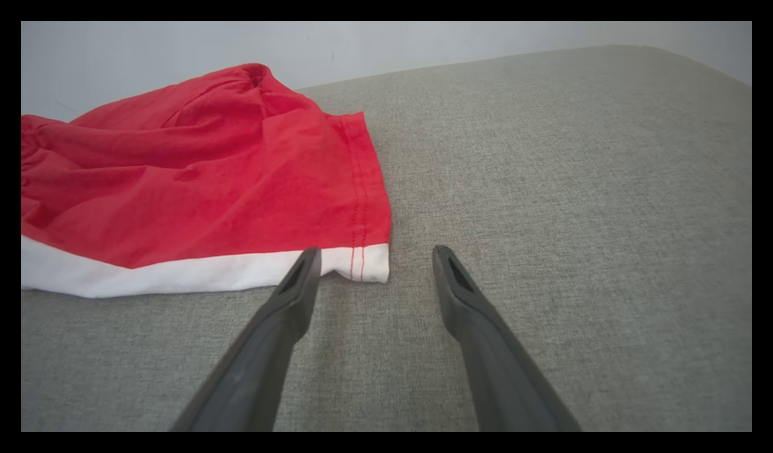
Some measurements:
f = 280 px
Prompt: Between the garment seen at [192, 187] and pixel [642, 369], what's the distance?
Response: 23.4 cm.

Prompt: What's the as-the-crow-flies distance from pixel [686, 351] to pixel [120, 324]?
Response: 24.4 cm.

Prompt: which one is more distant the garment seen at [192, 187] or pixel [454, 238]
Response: The garment seen at [192, 187].

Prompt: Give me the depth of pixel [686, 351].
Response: 9.6 cm.

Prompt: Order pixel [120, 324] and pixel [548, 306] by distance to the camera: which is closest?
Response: Pixel [548, 306].

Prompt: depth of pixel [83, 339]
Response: 13.2 cm.

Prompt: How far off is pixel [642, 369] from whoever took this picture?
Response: 9.6 cm.

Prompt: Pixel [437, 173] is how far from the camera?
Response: 16.7 cm.

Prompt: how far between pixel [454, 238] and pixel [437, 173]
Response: 5.0 cm.

